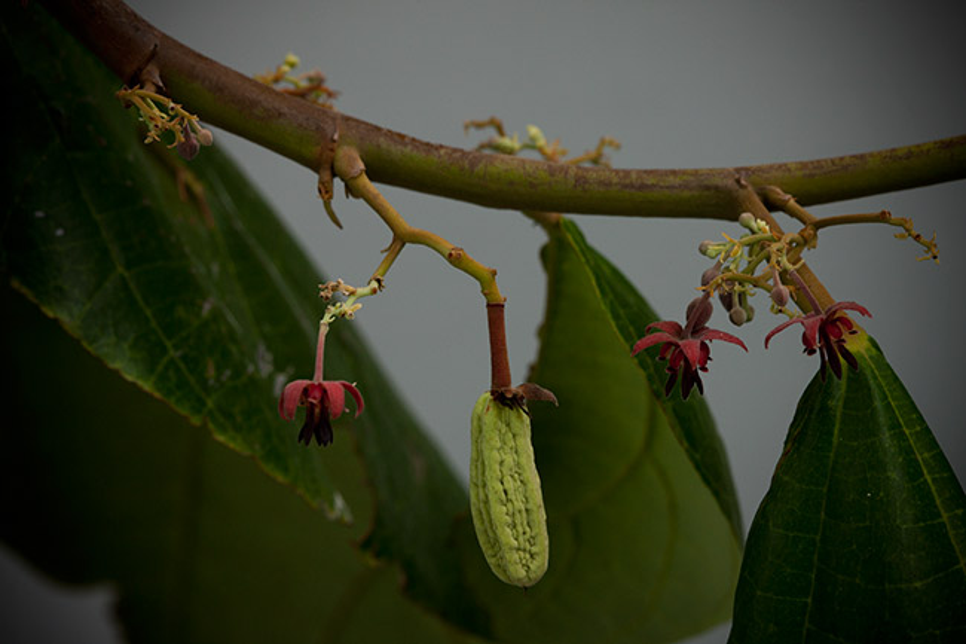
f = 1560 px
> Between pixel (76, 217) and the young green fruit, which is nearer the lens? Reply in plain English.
The young green fruit and pixel (76, 217) differ in depth, and the closer of them is the young green fruit.
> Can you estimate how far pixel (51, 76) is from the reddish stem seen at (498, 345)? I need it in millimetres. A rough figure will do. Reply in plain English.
In the real scene, the reddish stem seen at (498, 345) and pixel (51, 76) are separated by 166 mm, point to point.
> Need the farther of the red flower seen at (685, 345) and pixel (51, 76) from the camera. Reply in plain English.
When the red flower seen at (685, 345) and pixel (51, 76) are compared by camera distance, the farther is pixel (51, 76).
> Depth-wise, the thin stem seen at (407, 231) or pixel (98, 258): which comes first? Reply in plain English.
Depth-wise, of the thin stem seen at (407, 231) and pixel (98, 258), the nearer is the thin stem seen at (407, 231).
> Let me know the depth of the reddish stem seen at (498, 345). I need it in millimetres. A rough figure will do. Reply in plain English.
The camera is separated from the reddish stem seen at (498, 345) by 309 mm.
